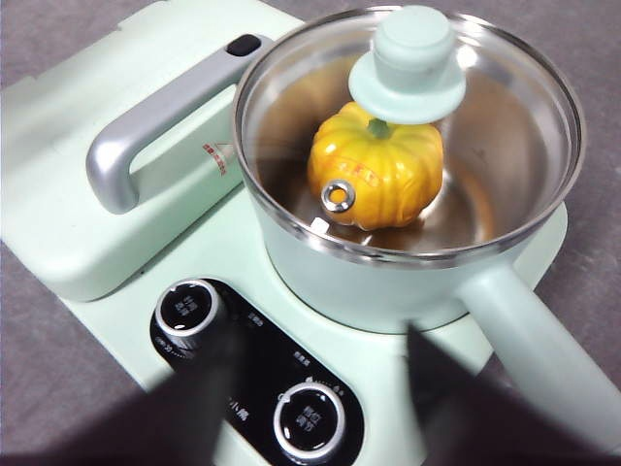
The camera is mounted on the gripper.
- How far back from the lens is pixel <183, 117>? (Unit: centimetres) Number only.
= 24.2
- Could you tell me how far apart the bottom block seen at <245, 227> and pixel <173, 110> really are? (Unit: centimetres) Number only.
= Not visible.
- Where in the image do you see a pot, and how far from the camera (in centimetres)?
= <340, 282>, 19.4 centimeters
- Let me check the distance from pixel <255, 72> to pixel <408, 22>. (Unit: centimetres) Number only.
= 8.4
- Give a pixel on the pumpkin, and its distance along the optical axis in centimetres.
= <388, 185>, 23.8 centimeters
